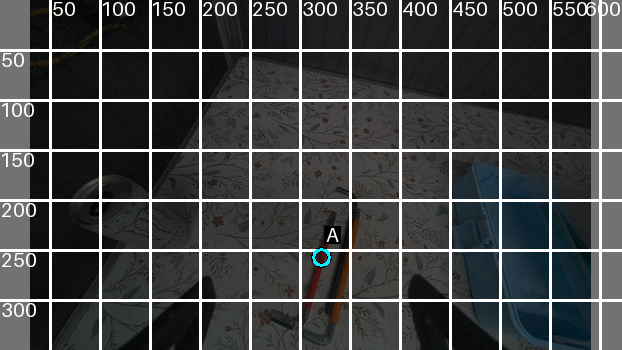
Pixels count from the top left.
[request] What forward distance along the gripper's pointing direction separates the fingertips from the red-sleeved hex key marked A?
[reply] 6.8 inches
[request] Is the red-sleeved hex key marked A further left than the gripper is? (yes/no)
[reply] no
